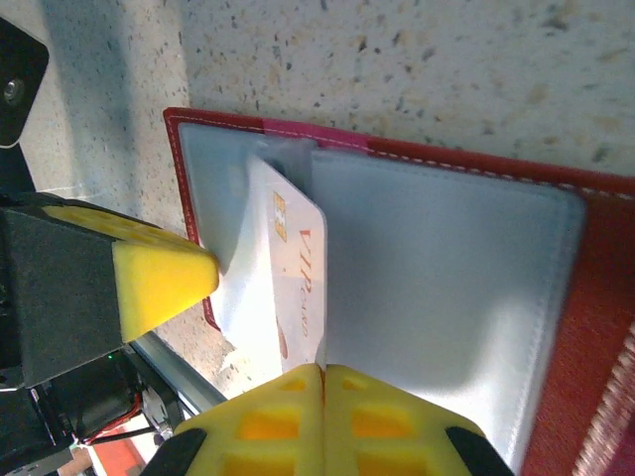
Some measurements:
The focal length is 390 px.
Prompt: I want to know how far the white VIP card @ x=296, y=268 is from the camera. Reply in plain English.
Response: The camera is 111 millimeters from the white VIP card @ x=296, y=268.

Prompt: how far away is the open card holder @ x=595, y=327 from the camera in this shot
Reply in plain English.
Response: 69 millimeters or so.

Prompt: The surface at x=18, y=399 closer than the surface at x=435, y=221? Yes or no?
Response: no

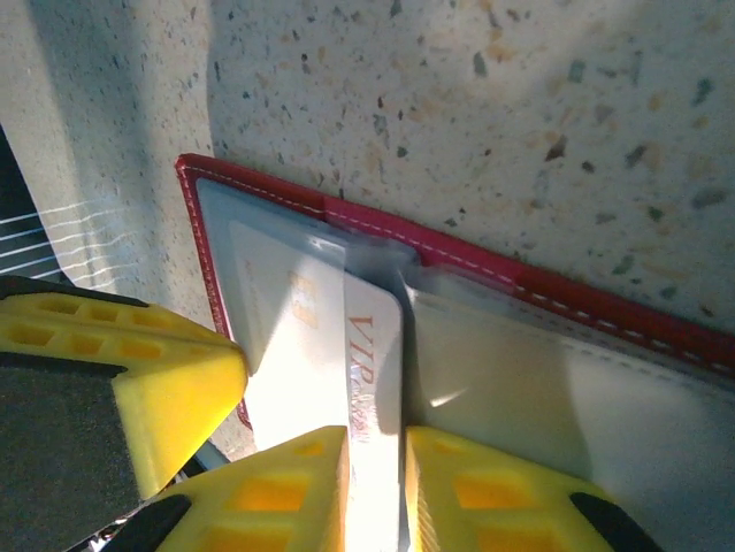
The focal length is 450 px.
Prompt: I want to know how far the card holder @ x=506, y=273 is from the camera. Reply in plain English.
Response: The camera is 65 millimeters from the card holder @ x=506, y=273.

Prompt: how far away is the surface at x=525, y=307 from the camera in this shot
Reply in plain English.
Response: 62 millimeters or so.

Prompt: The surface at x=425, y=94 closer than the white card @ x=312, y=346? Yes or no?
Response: yes

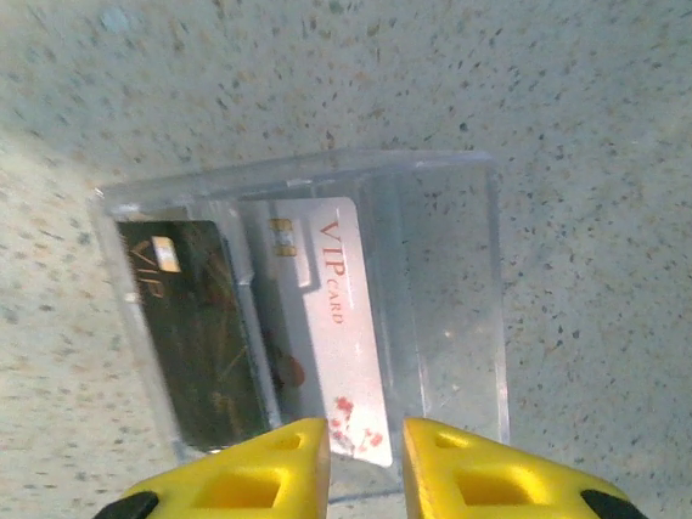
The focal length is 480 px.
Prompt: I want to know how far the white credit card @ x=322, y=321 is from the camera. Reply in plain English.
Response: The camera is 141 millimeters from the white credit card @ x=322, y=321.

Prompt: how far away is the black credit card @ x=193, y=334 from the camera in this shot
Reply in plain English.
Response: 151 millimeters or so.

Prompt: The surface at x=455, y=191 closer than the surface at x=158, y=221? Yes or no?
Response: no

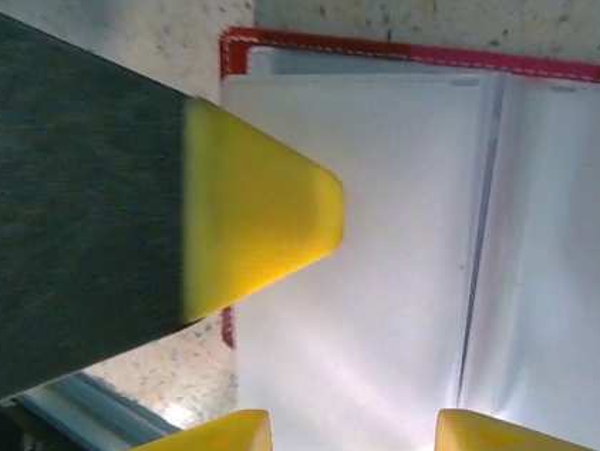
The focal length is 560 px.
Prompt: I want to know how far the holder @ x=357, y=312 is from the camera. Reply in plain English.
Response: The camera is 150 millimeters from the holder @ x=357, y=312.

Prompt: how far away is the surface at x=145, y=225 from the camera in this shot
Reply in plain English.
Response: 86 millimeters or so.

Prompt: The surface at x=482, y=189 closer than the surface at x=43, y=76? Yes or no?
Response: no

